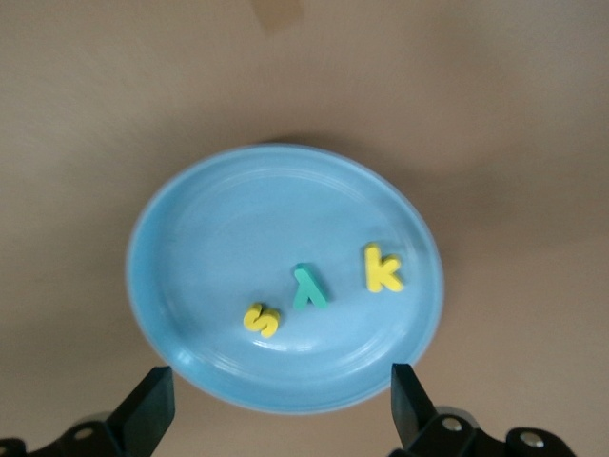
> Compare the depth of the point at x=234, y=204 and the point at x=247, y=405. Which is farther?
The point at x=247, y=405.
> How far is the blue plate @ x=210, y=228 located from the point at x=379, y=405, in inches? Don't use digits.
Eight inches.
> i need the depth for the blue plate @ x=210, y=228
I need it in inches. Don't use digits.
Nine inches.
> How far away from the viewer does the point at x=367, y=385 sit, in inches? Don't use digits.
Eleven inches.
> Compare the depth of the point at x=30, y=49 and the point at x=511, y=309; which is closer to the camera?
The point at x=30, y=49.
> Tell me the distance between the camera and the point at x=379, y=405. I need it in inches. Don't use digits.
Twelve inches.
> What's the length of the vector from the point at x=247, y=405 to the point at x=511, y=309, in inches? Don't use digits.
Eight inches.
